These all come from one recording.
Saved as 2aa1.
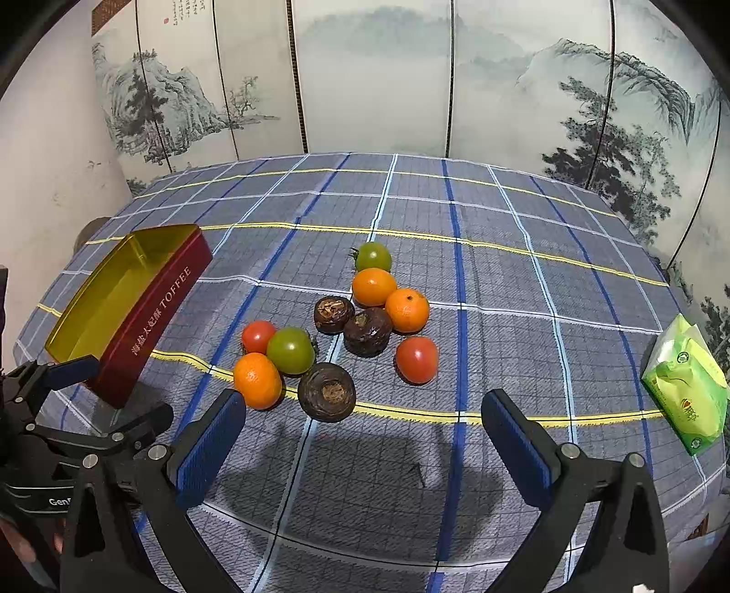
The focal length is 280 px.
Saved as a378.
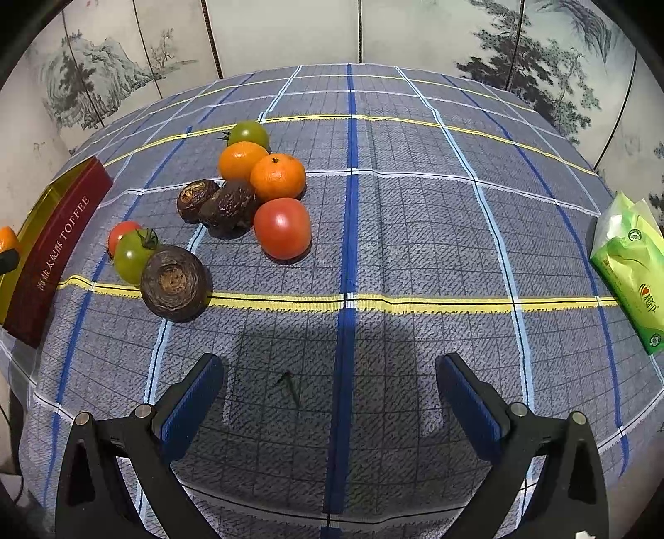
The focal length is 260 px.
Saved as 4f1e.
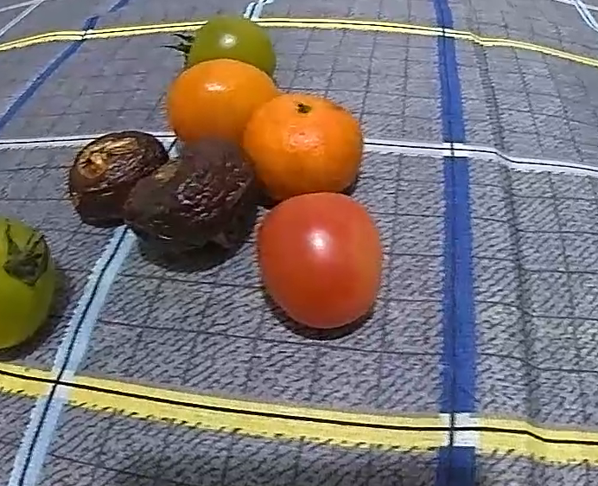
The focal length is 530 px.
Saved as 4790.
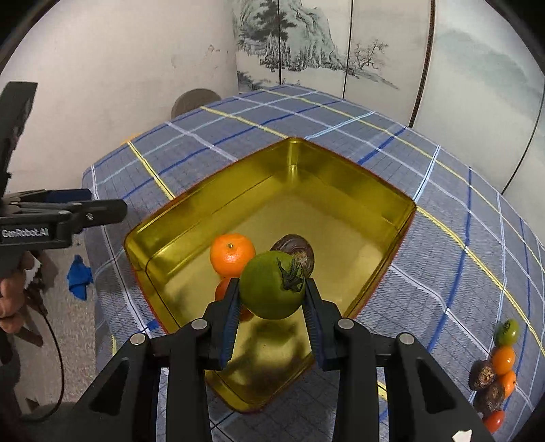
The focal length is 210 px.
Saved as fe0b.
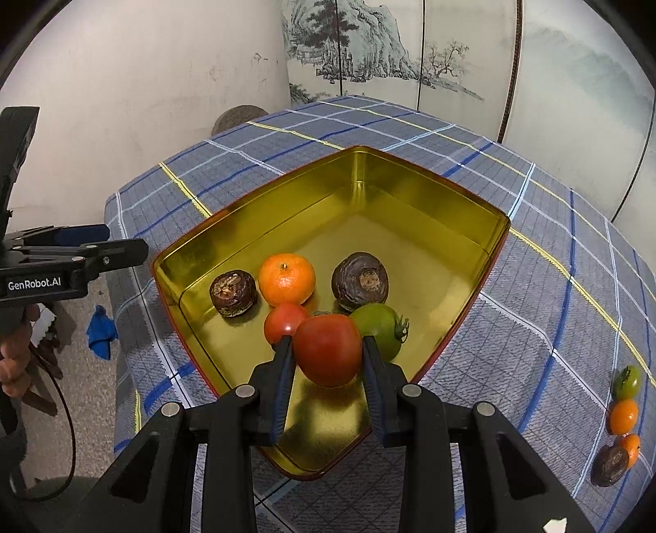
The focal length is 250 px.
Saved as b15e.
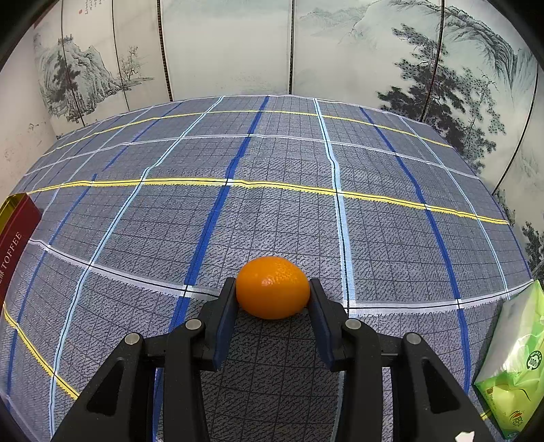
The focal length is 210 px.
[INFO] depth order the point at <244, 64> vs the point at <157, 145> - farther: point at <244, 64>
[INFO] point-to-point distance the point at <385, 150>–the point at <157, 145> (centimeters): 32.8
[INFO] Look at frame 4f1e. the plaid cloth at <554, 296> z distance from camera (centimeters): 14.2
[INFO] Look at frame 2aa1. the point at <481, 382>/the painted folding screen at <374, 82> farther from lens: painted folding screen at <374, 82>
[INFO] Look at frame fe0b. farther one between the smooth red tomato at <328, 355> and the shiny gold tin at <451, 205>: shiny gold tin
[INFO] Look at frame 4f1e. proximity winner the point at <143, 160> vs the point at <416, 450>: point at <416, 450>
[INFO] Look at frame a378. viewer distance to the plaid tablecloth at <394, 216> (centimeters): 15.9
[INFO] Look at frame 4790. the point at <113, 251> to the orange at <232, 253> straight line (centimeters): 16.8
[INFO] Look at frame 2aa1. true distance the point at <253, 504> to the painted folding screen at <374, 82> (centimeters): 100.4
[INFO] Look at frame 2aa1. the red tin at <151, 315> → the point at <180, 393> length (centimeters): 9.6
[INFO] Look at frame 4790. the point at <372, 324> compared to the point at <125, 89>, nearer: point at <372, 324>
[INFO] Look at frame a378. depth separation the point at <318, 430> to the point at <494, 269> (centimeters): 3.6
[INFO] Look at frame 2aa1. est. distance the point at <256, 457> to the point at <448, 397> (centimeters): 14.8
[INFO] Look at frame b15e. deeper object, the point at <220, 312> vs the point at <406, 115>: point at <406, 115>
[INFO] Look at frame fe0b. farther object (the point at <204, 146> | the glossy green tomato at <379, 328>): point at <204, 146>
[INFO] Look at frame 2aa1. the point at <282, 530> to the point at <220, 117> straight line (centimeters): 146.4
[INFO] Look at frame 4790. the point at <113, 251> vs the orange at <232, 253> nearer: orange at <232, 253>
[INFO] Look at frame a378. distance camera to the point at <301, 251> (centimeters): 13.5
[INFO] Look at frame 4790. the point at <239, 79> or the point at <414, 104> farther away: point at <239, 79>
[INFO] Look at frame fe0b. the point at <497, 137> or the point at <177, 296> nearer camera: point at <177, 296>
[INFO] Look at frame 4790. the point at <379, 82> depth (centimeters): 69.0
